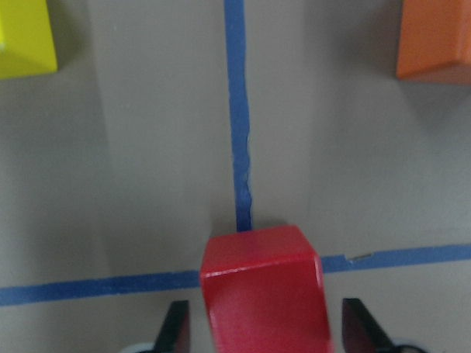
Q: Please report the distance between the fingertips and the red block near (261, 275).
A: 2.6 centimeters
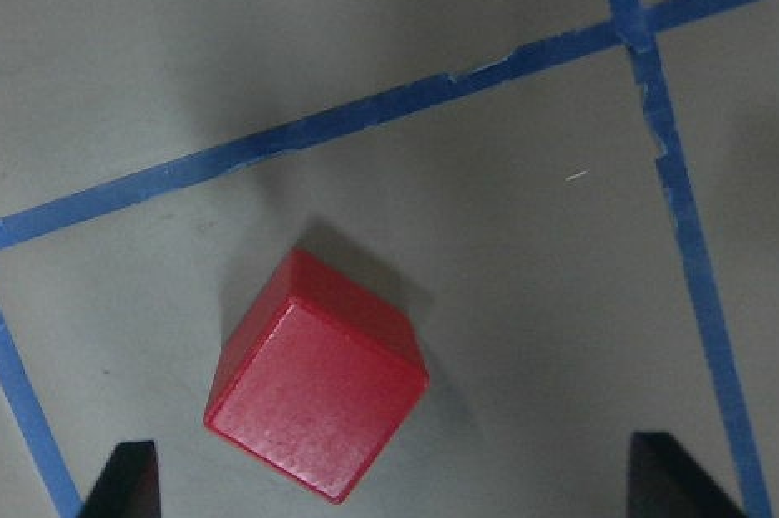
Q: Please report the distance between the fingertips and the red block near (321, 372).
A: 6.1 centimeters
